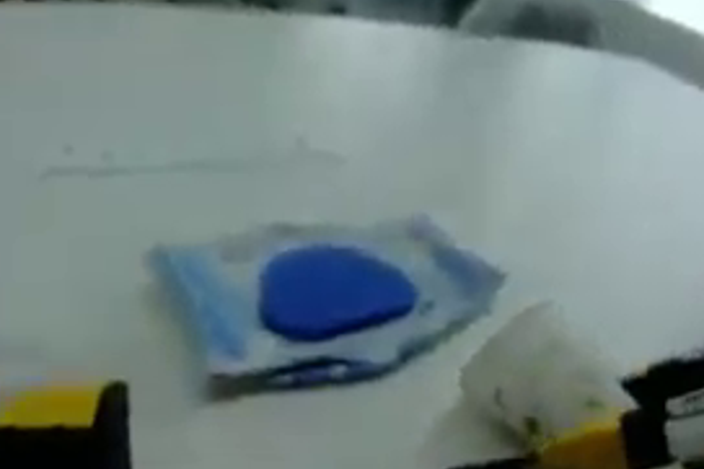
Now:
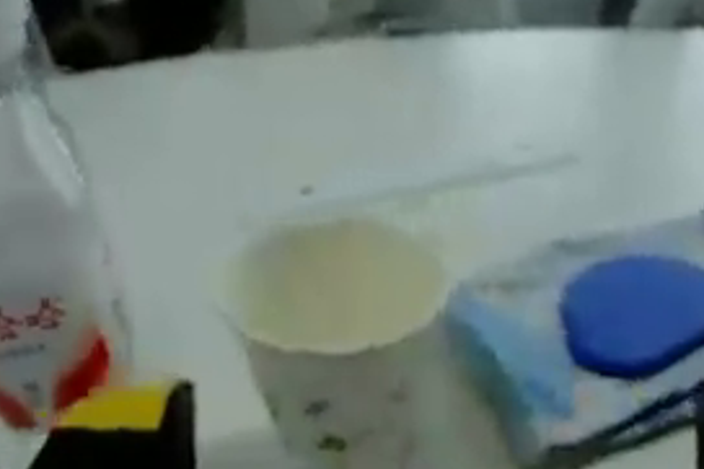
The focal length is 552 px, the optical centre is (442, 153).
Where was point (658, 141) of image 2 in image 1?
[418, 148]
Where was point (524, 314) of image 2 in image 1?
[231, 277]
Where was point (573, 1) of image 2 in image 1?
out of view
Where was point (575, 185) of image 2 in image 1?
[322, 178]
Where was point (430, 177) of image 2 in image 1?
[204, 154]
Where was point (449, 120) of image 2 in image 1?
[240, 102]
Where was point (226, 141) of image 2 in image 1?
[50, 96]
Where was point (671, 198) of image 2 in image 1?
[402, 202]
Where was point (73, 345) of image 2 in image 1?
out of view
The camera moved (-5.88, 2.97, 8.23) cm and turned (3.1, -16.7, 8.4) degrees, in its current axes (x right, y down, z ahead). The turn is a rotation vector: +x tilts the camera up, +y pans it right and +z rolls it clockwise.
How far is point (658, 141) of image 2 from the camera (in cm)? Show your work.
In image 1: (418, 148)
Lens distortion: too large to triangulate
Depth ≈ 50.8 cm
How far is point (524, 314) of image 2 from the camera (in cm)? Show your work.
In image 1: (231, 277)
Lens distortion: too large to triangulate
Depth ≈ 24.6 cm
